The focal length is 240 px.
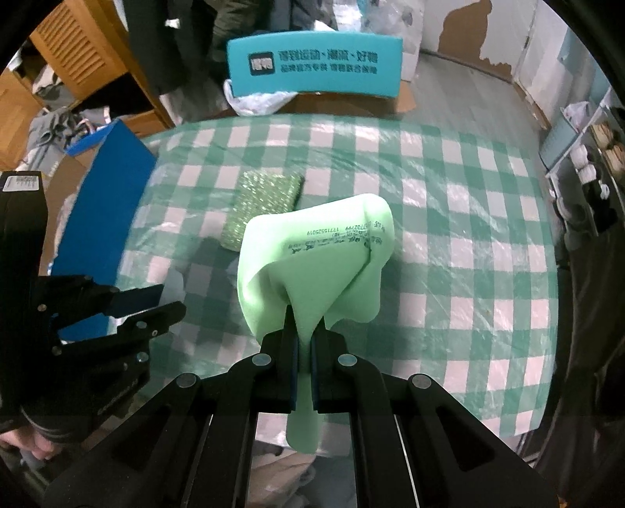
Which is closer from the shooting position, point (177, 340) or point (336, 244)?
point (336, 244)

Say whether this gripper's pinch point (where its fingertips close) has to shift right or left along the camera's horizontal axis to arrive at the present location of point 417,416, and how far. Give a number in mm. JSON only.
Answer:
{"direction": "right", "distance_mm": 33}

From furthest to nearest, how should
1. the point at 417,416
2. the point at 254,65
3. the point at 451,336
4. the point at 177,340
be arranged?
1. the point at 254,65
2. the point at 177,340
3. the point at 451,336
4. the point at 417,416

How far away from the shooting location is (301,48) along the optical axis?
13.11 inches

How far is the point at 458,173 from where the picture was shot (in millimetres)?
255

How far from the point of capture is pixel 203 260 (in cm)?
27.0

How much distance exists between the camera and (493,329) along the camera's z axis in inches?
7.76

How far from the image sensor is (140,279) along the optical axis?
0.26 meters

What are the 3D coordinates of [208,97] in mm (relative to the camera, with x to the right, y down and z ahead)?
(-333, -550, 678)

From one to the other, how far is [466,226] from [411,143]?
0.13m

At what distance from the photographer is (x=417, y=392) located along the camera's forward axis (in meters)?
0.06

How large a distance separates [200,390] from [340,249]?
0.10 meters

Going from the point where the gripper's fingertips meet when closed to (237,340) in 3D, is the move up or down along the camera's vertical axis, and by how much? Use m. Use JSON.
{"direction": "down", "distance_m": 0.055}

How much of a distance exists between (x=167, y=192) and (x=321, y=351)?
313mm

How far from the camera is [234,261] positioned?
0.26 metres

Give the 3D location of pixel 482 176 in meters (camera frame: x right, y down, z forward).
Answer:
(0.242, -0.103, 0.246)

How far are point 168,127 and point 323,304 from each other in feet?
3.22

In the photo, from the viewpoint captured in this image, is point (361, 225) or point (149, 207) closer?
point (361, 225)

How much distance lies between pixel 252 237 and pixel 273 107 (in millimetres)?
394

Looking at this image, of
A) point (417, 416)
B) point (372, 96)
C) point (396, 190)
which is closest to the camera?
point (417, 416)

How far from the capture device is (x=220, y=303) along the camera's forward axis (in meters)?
0.25

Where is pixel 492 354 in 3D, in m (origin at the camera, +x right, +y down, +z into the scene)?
(0.211, 0.113, 0.188)

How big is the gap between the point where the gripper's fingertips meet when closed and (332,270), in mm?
31

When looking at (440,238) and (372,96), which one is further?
(372,96)

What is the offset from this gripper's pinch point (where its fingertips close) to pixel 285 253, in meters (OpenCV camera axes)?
(-0.012, -0.036, 0.029)

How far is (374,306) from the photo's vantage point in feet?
0.48

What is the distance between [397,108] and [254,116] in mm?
358
